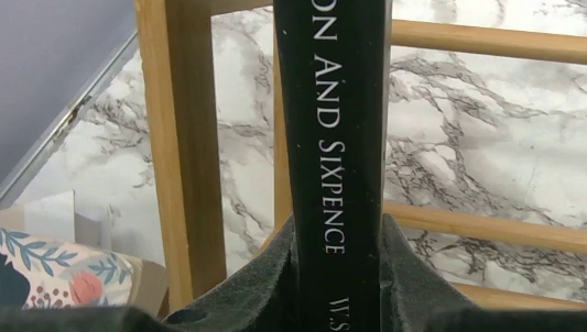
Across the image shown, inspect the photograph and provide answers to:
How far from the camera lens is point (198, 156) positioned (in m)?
0.190

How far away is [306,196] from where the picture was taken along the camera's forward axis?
0.082 meters

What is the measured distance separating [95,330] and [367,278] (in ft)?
0.201

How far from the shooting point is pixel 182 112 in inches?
6.93

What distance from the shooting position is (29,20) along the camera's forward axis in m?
0.447

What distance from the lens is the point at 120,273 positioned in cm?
24.2

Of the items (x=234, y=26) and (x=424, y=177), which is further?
(x=234, y=26)

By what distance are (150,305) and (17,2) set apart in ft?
1.048

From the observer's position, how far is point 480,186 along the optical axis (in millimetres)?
344

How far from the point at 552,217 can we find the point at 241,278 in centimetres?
30.4

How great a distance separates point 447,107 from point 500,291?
15.3 centimetres

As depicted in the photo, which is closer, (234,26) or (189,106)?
(189,106)

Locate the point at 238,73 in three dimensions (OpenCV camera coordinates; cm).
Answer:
(-4.7, -8.2, 43.4)

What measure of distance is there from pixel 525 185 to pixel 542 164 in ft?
0.072

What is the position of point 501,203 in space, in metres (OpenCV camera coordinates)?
(0.154, 0.028, 0.336)

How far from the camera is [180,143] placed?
178mm

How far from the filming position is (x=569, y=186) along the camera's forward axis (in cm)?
32.8

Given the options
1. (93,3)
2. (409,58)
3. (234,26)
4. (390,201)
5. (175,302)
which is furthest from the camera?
(93,3)

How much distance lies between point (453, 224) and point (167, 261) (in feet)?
0.604

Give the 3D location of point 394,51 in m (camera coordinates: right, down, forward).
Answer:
(0.089, -0.100, 0.409)

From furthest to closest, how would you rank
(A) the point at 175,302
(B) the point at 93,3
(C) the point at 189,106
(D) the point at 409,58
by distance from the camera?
1. (B) the point at 93,3
2. (D) the point at 409,58
3. (A) the point at 175,302
4. (C) the point at 189,106

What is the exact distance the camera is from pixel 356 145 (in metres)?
0.076

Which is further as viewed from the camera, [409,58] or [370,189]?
[409,58]
